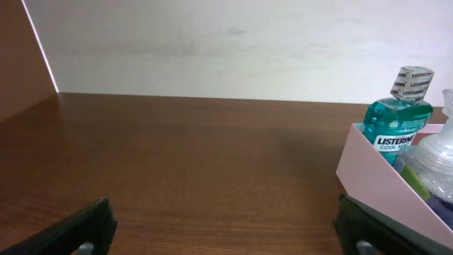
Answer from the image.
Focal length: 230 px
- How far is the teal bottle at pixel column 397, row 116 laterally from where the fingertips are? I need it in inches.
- Close to 7.9 in right.
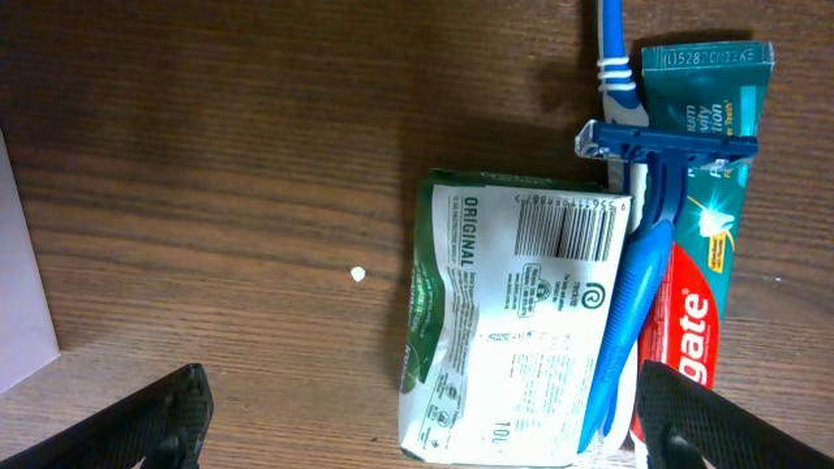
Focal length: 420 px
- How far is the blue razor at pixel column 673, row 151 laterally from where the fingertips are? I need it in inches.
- Close to 2.6 in right.
